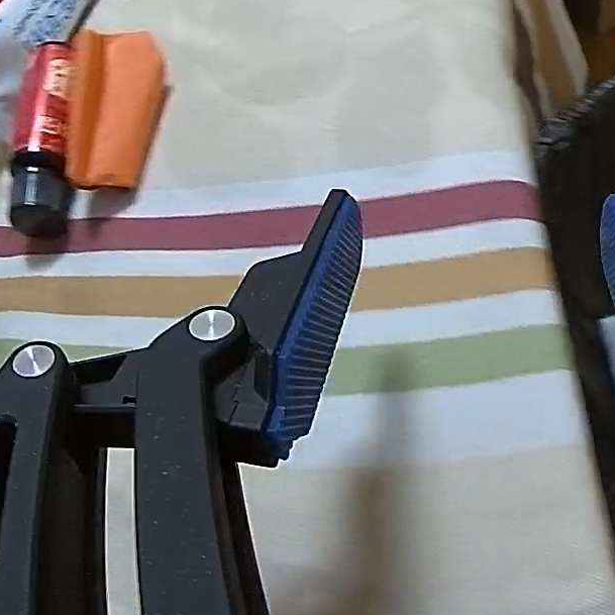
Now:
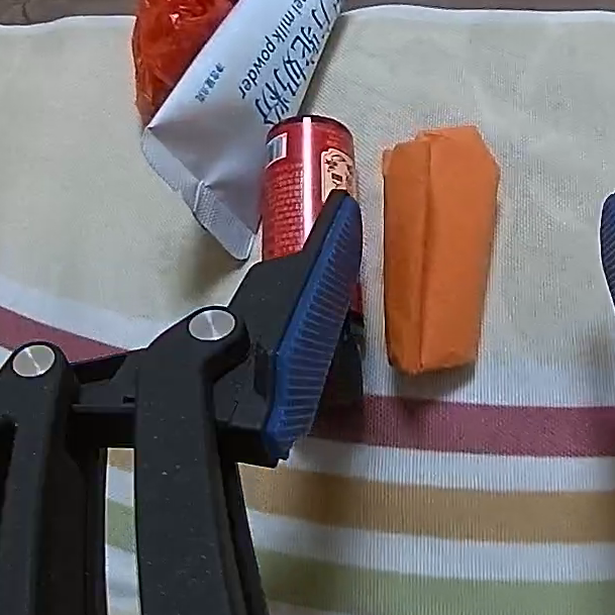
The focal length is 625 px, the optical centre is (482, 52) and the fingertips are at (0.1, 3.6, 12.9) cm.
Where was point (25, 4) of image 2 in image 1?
out of view
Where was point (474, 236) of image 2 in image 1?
[137, 100]
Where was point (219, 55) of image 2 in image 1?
[0, 13]
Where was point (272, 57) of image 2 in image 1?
[37, 13]
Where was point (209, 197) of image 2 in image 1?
out of view
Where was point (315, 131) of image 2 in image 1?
[50, 50]
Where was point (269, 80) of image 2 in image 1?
[34, 28]
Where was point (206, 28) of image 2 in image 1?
out of view
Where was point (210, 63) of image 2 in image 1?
out of view
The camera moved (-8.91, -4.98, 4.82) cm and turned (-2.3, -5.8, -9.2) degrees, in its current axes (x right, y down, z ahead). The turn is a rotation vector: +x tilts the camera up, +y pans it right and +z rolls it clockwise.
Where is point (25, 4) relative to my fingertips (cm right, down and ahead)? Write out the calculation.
In image 1: out of view, so can't triangulate
Depth ≈ 22.6 cm
Right of the camera ≈ -20.7 cm
Down from the camera ≈ -2.2 cm
Offset = (right, down, depth) − fingertips = (-20.7, -2.2, 22.6) − (0.1, 3.6, 12.9) = (-20.8, -5.8, 9.7) cm
If I closed now, would that point be between the fingertips? no
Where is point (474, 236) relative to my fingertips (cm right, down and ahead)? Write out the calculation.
In image 1: (137, 100)
Lens distortion: too large to triangulate
Depth ≈ 13.3 cm
Right of the camera = (x − centre x) × depth / focal length = (474 − 482) × 13.3 / 625 = -0.2 cm
Down from the camera = (y − centre y) × depth / focal length = (236 − 52) × 13.3 / 625 = 3.9 cm
Offset = (right, down, depth) − fingertips = (-0.2, 3.9, 13.3) − (0.1, 3.6, 12.9) = (-0.3, 0.3, 0.4) cm
If I closed now, would that point be between the fingertips? yes
